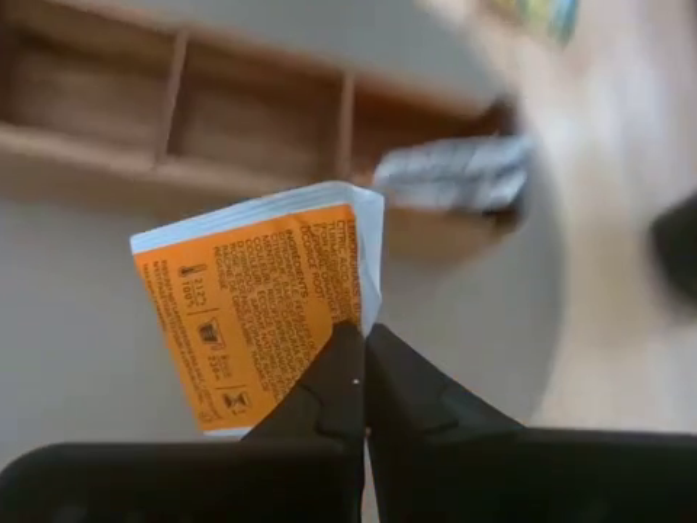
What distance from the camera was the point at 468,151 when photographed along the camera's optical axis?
0.666 ft

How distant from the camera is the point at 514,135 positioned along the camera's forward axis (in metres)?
0.23

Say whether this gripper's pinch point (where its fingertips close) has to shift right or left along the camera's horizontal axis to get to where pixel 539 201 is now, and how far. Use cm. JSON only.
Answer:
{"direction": "right", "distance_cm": 12.0}

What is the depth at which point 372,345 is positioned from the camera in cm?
9.3

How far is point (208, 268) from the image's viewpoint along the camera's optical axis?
0.377 ft

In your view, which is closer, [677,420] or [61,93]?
[61,93]

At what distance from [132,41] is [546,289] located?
0.26 meters

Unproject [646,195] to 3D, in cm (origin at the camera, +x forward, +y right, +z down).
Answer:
(35.3, 21.4, -4.8)

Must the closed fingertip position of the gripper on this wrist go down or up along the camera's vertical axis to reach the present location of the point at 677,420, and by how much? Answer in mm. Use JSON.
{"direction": "down", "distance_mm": 80}

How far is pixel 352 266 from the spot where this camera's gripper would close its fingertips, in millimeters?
18

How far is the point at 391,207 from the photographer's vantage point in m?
0.19

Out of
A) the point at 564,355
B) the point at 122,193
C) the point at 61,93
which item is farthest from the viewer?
the point at 564,355

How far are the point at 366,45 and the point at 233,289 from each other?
0.768 feet

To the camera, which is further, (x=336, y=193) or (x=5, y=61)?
(x=5, y=61)

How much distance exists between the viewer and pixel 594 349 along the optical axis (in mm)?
295

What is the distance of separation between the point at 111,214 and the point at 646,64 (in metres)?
0.42

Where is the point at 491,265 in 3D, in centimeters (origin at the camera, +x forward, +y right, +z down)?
(28.5, 8.4, 0.2)

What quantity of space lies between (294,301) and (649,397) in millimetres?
282

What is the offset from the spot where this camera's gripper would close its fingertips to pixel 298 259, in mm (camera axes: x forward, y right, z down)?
(3, -15, -20)

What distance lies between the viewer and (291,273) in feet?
0.37

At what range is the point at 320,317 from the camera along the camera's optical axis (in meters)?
0.11

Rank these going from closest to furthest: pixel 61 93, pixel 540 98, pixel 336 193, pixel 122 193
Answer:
pixel 336 193, pixel 122 193, pixel 61 93, pixel 540 98

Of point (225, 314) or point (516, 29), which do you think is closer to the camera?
point (225, 314)

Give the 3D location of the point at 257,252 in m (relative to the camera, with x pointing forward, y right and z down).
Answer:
(0.113, -0.022, -0.002)

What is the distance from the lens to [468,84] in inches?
12.55

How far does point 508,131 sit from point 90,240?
0.659 ft

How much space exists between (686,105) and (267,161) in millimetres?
362
